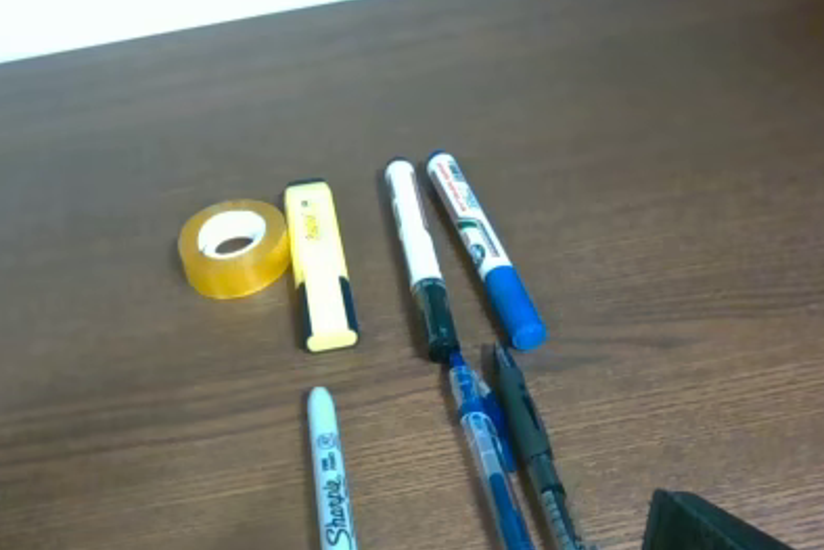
[request] To approach the dark pen seen at (521, 410) from its side facing away from the gripper, should you come in from the left or right, in the camera's view?
[reply] right
[request] In the camera's image, would moving the dark pen seen at (521, 410) straight to the left head it toward the yellow highlighter seen at (312, 216)?
[reply] yes
[request] Were the tape roll seen at (233, 235) dragged directly toward the gripper, would it drift right or left in this view?
[reply] right
